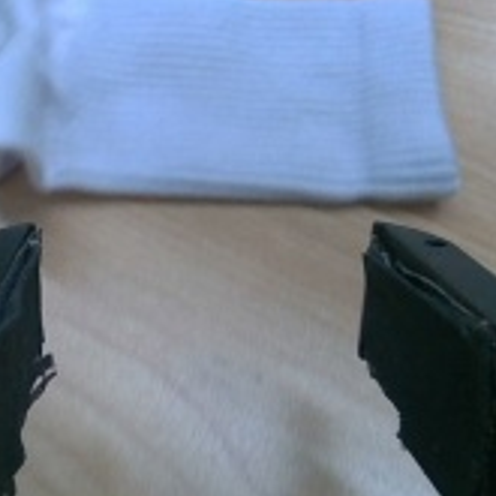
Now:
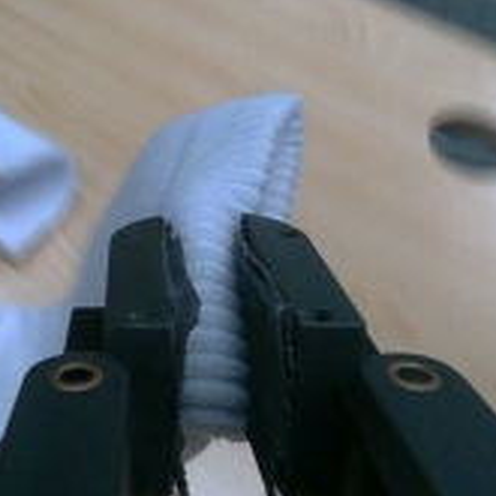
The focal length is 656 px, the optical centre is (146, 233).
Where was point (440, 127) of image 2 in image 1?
out of view
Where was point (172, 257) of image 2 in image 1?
on the gripper
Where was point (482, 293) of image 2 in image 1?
out of view
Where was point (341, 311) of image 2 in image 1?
on the gripper
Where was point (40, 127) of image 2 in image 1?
out of view
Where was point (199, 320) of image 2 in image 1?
moved
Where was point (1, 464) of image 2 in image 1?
on the gripper
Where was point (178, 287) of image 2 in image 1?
on the gripper
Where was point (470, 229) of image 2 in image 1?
out of view
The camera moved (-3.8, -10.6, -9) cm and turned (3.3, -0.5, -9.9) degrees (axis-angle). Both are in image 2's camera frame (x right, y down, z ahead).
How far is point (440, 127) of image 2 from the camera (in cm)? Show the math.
Match in image 1: out of view, so can't triangulate
Estimated depth ≈ 38.3 cm
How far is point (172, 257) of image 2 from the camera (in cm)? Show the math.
Match in image 1: it moves with the camera, so can't triangulate
Estimated depth ≈ 9.9 cm
